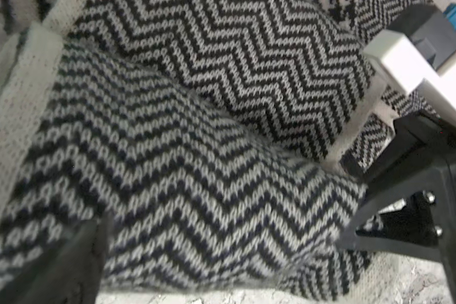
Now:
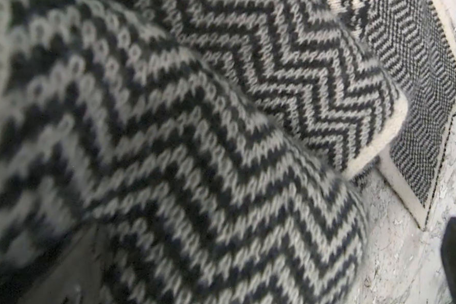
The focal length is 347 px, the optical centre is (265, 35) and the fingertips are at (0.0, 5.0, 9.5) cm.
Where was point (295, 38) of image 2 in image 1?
[284, 17]
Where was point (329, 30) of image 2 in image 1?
[307, 12]
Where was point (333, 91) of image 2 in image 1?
[318, 53]
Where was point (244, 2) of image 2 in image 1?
out of view
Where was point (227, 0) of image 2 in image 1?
out of view
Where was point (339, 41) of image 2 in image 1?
[317, 20]
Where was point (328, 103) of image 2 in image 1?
[317, 63]
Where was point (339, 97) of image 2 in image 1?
[324, 58]
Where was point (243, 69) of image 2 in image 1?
[256, 39]
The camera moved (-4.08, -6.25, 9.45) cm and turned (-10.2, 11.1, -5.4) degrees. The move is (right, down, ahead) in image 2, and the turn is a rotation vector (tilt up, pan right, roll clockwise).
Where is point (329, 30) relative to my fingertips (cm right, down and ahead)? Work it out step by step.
In image 1: (307, 12)
Lens distortion: small
Corrected for the turn = (307, 12) rotated by (10.2, -11.1, 5.4) degrees = (245, -50)
Disparity in x = 245 - 329 = -84 px
Pixels from centre = 245 - 265 = -20 px
Depth = (focal length · move right - pixels from centre · move ahead) / disparity = (347 · (-4.08) - (-20) · 9.45) / (-84) = (-1415.76 - (-189)) / (-84) = -1226.76 / (-84) = 14.6 cm
Right of the camera = (x - centre x) · depth / focal length = (329 - 265) · 14.6 / 347 = 2.7 cm
Down from the camera = (y - centre y) · depth / focal length = (30 - 35) · 14.6 / 347 = -0.2 cm
From the fingertips = (right, down, depth) - fingertips = (2.7, -0.2, 14.6) - (0.0, 5.0, 9.5) = (2.7, -5.2, 5.1) cm
Between the fingers? no
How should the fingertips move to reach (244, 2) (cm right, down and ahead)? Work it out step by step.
In image 1: out of view, so can't triangulate
Depth ≈ 13.5 cm
Right of the camera = (x - centre x) · depth / focal length = (244 - 265) · 13.5 / 347 = -0.8 cm
Down from the camera = (y - centre y) · depth / focal length = (2 - 35) · 13.5 / 347 = -1.3 cm
From the fingertips = (right, down, depth) - fingertips = (-0.8, -1.3, 13.5) - (0.0, 5.0, 9.5) = (-0.8, -6.3, 4.0) cm
Between the fingers? no
